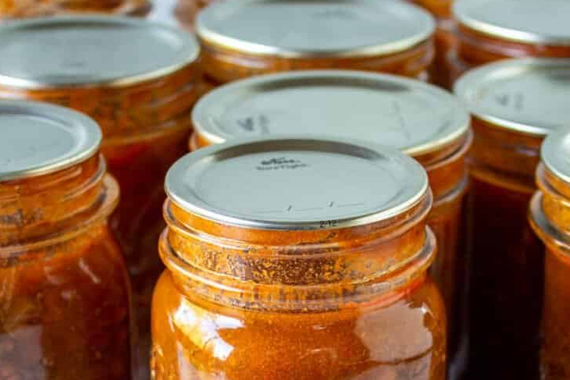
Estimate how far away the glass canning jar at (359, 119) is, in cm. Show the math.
Edge pixels: (193, 107), (459, 323)
Actual span ≈ 11.2 cm
Apparent span = √((459 − 193)² + (323 − 107)²) = 343 px
Focal length ≈ 1610 px
Depth = focal length × actual span ÷ apparent span = 1610 × 11.2 ÷ 343 = 52.6 cm
